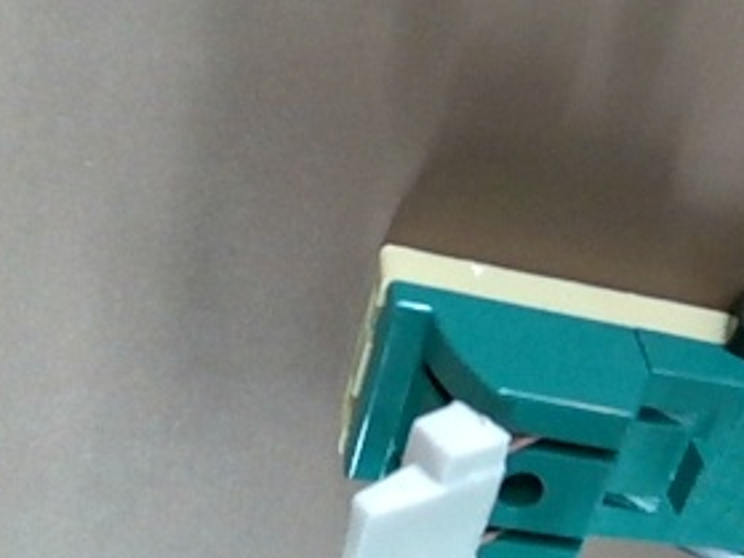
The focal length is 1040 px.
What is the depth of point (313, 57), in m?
0.194
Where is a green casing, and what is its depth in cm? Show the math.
Pixel: (668, 439)
Edge pixels: (613, 536), (654, 332)
Size in the image = sqrt((654 - 613)^2 + (536 - 332)^2) = 208 px
Physical size: about 4.4 cm
Depth = focal length * physical size / size in the image = 1040 * 4.4 / 208 = 22.0 cm
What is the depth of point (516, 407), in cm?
18.0
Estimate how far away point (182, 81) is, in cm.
19.3
